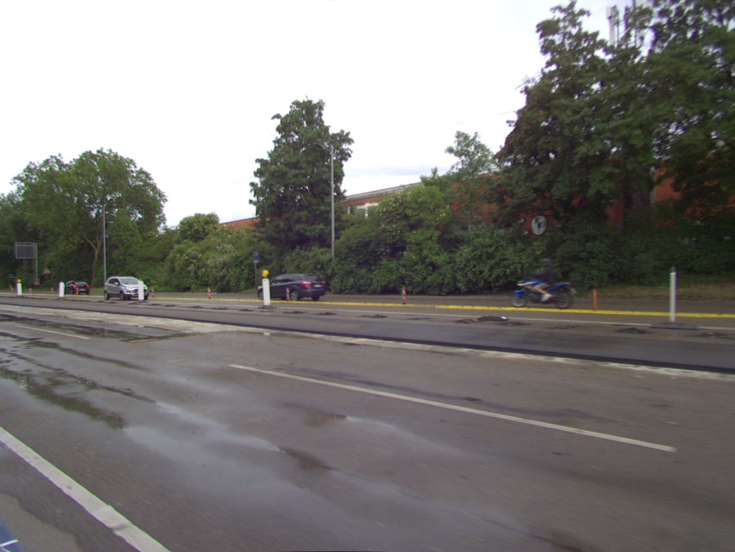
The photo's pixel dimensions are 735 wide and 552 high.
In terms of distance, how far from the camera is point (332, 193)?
34647mm

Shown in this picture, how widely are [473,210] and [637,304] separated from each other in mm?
10851

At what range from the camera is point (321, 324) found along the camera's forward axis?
12.7 m

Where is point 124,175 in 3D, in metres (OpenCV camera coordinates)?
(-30.50, -12.26, 55.53)

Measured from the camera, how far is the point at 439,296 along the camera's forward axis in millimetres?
24870

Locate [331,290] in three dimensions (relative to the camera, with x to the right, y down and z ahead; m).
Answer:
(-1.89, 0.72, 23.80)

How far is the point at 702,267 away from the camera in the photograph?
20.1 metres

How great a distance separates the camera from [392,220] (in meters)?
27.5

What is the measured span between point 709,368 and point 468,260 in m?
17.5

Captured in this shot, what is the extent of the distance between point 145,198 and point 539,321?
5740 cm

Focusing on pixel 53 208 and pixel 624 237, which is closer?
pixel 624 237

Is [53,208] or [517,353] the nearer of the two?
[517,353]

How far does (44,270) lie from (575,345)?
7843 centimetres

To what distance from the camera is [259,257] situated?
35481mm

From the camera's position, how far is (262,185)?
37013 millimetres

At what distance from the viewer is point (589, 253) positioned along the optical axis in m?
21.0

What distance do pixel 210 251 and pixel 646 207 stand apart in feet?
113

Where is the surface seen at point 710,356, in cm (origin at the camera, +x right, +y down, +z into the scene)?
(526, 120, 745)

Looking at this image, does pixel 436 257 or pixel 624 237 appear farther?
pixel 436 257

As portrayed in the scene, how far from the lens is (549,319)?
1310cm

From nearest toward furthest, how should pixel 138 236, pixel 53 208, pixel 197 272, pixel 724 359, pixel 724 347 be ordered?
pixel 724 359, pixel 724 347, pixel 197 272, pixel 53 208, pixel 138 236

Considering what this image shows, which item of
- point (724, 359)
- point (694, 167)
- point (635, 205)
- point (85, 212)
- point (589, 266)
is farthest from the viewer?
point (85, 212)

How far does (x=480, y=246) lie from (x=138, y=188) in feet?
163
